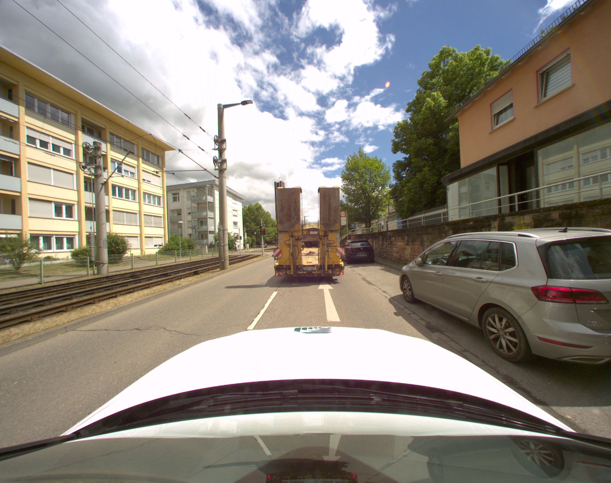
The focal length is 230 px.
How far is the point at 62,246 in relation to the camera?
1916 centimetres

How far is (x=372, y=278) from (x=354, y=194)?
17.0 metres

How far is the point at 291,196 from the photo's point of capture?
8189 mm

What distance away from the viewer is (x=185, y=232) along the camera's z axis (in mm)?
47281

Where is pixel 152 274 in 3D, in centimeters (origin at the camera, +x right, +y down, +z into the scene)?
(-945, 204, 1375)

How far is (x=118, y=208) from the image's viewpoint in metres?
23.9

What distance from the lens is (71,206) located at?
19.7 meters

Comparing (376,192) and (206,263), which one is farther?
(376,192)

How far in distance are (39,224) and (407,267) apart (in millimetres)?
25816

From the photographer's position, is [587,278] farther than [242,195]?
No

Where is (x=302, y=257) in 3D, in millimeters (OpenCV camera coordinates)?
(-296, 715, 9372)

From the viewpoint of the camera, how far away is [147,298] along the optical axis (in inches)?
239

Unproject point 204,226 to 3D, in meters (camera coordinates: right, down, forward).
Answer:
(-20.13, -2.47, 43.66)

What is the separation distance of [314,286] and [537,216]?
232 inches

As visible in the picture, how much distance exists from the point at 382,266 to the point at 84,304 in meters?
11.9

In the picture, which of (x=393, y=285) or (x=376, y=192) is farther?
(x=376, y=192)

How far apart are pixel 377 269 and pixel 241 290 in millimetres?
6796

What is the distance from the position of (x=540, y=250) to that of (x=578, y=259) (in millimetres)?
294

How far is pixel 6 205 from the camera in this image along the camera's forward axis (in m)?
16.3

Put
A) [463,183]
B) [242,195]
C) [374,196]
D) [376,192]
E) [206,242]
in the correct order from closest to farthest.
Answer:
[463,183]
[374,196]
[376,192]
[206,242]
[242,195]

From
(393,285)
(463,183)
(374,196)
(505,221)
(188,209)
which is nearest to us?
(505,221)

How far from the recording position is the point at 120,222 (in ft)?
79.3

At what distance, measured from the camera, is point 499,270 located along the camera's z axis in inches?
116
